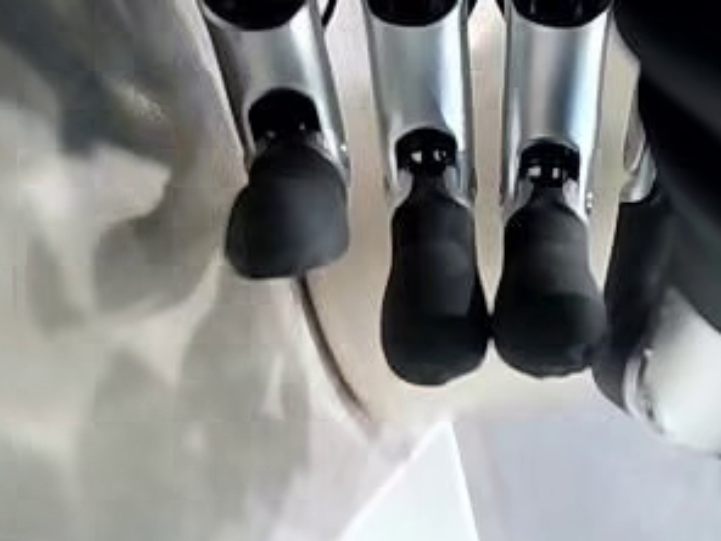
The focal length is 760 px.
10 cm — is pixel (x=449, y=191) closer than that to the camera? no
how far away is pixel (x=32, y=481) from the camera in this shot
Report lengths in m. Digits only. 0.128
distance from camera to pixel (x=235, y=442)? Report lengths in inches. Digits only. 7.0
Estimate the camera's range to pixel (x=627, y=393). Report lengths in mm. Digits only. 132
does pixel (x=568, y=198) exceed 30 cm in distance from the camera no
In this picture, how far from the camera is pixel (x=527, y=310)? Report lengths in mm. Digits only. 123
